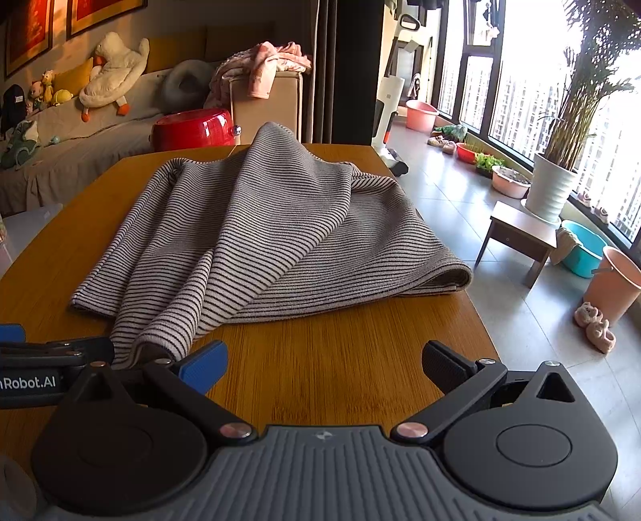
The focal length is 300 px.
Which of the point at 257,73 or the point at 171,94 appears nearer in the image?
the point at 257,73

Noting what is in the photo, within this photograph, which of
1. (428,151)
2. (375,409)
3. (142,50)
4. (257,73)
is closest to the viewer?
(375,409)

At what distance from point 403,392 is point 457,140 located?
3.219 meters

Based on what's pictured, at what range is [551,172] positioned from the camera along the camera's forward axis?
4.103ft

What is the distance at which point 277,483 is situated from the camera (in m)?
0.042

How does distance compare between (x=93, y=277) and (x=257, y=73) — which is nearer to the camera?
(x=93, y=277)

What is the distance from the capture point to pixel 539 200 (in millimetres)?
1403

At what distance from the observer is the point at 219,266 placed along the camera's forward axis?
0.594 ft

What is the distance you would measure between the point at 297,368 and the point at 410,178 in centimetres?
192.3

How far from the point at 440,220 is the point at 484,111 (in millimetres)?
1926

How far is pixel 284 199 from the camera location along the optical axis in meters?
0.274

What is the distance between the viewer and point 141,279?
190 mm

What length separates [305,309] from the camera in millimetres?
200

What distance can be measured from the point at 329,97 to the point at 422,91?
10.535ft

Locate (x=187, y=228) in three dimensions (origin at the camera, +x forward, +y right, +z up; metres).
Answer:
(0.252, -0.125, 0.040)

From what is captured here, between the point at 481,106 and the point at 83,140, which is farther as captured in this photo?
the point at 481,106

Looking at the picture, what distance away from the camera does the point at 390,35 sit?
1.267 metres

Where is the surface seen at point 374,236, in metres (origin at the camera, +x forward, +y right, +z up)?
(0.274, 0.047, 0.033)

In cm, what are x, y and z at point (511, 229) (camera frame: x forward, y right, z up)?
(102.8, 76.4, 17.4)

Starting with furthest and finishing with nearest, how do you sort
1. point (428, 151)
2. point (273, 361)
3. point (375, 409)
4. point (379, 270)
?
point (428, 151)
point (379, 270)
point (273, 361)
point (375, 409)

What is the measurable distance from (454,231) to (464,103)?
2397 millimetres

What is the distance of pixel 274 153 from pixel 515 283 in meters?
1.224

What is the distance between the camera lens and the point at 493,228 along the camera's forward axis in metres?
1.083
